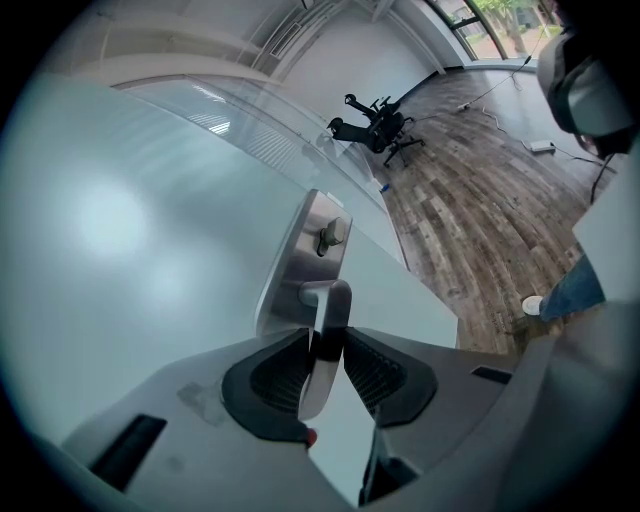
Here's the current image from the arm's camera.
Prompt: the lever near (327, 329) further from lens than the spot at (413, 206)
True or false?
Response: False

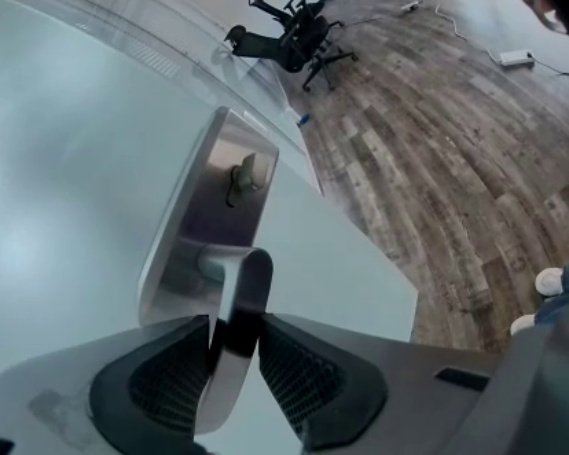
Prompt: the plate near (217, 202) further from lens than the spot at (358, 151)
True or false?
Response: False

